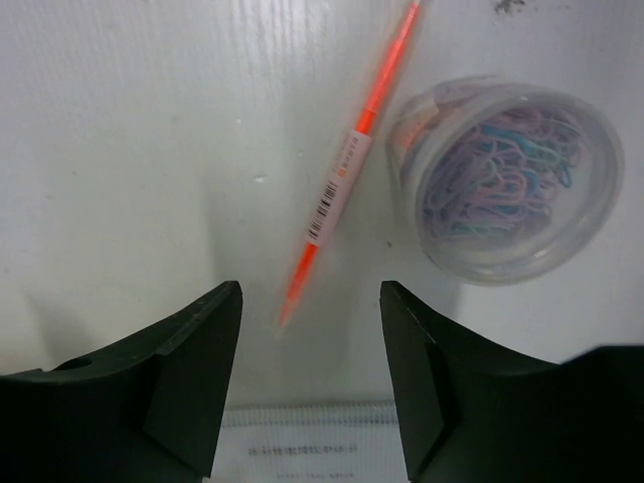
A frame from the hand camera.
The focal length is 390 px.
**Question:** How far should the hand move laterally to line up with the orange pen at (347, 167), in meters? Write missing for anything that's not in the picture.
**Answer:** right 0.015 m

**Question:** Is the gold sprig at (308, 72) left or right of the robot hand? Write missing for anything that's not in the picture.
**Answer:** missing

